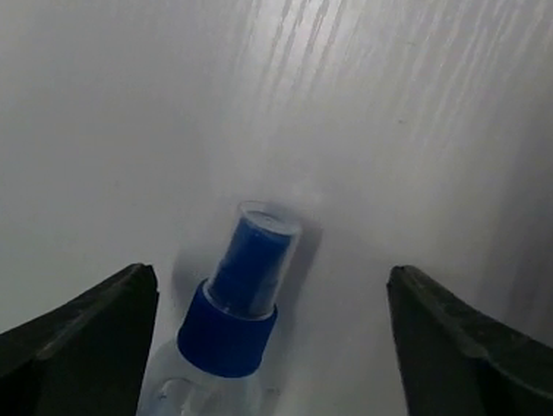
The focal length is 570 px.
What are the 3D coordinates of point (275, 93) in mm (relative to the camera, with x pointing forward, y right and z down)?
(144, 0, -29)

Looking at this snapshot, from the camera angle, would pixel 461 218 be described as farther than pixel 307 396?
No

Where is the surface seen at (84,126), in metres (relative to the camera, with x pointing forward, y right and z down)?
(0.158, -0.053, -0.022)

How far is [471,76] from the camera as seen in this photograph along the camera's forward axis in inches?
5.18

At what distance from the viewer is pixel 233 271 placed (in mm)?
139

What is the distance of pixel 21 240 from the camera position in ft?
0.566

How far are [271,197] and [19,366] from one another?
0.266 feet

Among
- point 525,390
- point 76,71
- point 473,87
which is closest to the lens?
point 525,390

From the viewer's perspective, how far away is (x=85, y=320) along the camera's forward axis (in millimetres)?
105

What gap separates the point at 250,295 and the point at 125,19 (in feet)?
0.254

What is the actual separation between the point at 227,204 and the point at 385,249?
0.142ft

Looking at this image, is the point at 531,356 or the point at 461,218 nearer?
the point at 531,356

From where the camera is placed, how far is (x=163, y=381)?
14.5cm

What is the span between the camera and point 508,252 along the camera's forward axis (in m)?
0.139

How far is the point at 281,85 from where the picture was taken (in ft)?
0.469

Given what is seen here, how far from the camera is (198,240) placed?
0.159 meters

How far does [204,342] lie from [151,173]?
0.048 meters

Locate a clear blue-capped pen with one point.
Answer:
(220, 328)
